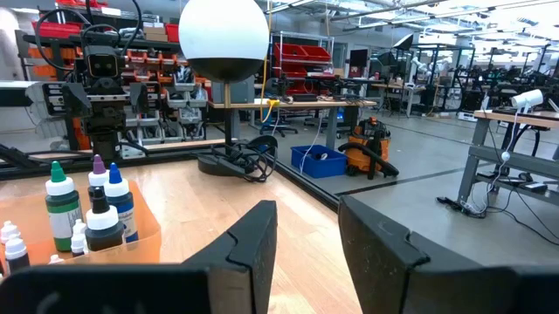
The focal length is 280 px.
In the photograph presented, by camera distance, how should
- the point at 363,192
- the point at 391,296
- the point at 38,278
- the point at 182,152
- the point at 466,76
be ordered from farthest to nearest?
the point at 466,76, the point at 363,192, the point at 182,152, the point at 391,296, the point at 38,278

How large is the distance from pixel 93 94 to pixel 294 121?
439.2 cm

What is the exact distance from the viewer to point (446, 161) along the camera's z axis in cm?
356.1

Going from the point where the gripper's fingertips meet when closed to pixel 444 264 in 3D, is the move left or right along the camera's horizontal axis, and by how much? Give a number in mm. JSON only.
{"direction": "right", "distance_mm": 23}

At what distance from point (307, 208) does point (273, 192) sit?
0.304ft

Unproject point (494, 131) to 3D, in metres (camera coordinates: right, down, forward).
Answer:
(1.866, -0.243, 2.440)

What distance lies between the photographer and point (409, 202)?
2422 millimetres

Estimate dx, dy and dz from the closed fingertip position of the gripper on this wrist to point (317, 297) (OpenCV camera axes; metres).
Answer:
(0.031, 0.138, 0.207)

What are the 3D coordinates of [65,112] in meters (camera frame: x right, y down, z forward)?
(-0.371, -0.080, 0.482)

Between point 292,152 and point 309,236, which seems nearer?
point 309,236

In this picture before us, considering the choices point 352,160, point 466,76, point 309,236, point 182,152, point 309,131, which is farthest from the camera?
point 466,76

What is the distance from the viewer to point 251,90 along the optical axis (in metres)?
2.340

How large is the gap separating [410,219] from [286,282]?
2081 mm

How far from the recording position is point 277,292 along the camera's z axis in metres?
0.321

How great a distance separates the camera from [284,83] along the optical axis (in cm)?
297.3

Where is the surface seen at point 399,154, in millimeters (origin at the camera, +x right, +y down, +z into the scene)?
(1585, -57, 3759)

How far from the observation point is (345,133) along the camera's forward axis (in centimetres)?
406.9

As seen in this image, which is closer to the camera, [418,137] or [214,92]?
[214,92]

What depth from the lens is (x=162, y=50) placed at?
2.158 metres

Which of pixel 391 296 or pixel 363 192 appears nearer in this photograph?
pixel 391 296

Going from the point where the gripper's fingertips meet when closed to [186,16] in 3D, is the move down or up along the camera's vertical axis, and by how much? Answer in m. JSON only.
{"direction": "up", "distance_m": 0.309}

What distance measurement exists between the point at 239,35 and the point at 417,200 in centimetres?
236.9

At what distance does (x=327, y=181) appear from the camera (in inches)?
109.18

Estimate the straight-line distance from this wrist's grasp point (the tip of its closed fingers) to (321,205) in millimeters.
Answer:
431

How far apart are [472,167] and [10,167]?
2720 mm

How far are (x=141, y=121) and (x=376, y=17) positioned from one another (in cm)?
461.3

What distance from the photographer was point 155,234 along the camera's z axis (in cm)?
31.0
